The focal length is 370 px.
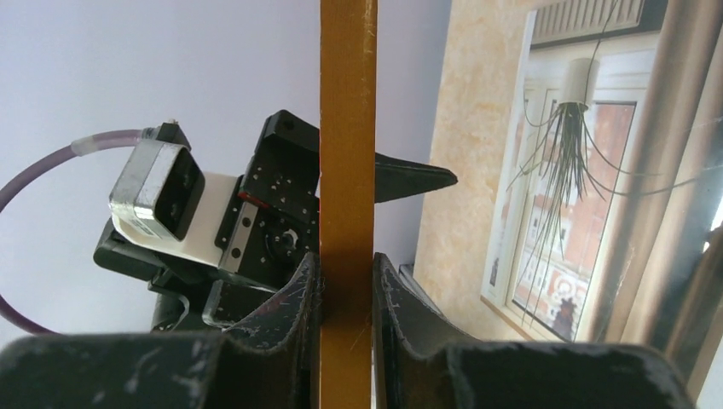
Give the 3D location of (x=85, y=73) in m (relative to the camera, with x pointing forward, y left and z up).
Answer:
(0.566, 0.429, 0.207)

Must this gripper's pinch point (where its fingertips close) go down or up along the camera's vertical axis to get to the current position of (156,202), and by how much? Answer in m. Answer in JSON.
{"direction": "up", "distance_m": 0.023}

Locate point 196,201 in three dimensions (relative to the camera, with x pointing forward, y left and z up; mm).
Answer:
(210, 94, 3)

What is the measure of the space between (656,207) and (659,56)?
13.1cm

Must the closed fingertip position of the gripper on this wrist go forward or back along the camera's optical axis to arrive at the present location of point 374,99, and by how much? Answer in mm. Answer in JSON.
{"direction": "back", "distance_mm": 35}

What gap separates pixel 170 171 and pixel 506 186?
1.442 feet

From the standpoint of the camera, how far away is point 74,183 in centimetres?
61.0

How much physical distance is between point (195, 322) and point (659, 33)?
0.46 m

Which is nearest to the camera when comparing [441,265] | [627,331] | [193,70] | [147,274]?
[147,274]

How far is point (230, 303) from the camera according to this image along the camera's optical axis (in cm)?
18.6

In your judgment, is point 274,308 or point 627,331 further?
point 627,331

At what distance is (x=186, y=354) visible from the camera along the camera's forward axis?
0.03 metres

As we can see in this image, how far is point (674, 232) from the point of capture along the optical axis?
0.31 meters

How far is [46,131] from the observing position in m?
0.58

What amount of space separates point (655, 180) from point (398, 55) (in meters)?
0.49

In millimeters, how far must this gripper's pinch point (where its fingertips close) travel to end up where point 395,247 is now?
701

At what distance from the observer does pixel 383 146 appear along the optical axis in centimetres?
74.8

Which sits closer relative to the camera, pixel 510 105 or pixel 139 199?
pixel 139 199

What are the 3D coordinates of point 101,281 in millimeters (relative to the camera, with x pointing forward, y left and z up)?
(673, 482, -138)

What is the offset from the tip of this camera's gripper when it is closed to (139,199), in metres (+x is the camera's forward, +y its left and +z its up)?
(0.021, 0.099, 0.024)

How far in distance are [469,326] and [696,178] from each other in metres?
0.39

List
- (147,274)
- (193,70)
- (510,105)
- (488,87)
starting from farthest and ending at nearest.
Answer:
(193,70) > (488,87) > (510,105) > (147,274)

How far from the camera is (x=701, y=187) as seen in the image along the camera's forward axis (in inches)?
11.35

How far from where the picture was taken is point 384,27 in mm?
668

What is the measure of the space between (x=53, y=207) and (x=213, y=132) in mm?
293

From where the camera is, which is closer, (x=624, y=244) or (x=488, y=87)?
(x=624, y=244)

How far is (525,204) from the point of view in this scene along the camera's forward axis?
47.4cm
